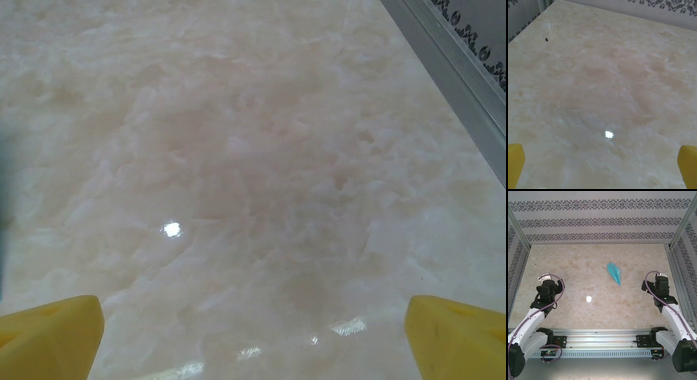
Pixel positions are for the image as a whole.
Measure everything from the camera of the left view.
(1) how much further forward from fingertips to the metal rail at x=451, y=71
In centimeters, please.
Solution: 24.1 centimeters
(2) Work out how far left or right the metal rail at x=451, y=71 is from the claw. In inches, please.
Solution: Right by 7.4 inches
